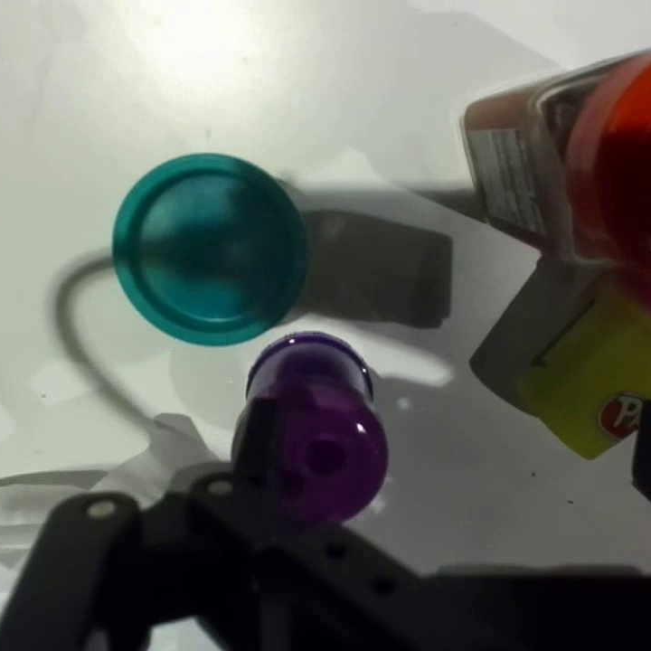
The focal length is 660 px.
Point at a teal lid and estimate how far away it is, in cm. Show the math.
Pixel: (208, 227)
Opposite edges: (152, 170), (266, 329)
Apparent size = √((266 − 152)² + (329 − 170)²) = 196 px
Physical size ≈ 5.1 cm
Depth = focal length × physical size / apparent size = 660 × 5.1 / 196 = 17.2 cm
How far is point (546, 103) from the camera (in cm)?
14.4
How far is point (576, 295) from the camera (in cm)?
23.4
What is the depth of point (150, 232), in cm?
17.2
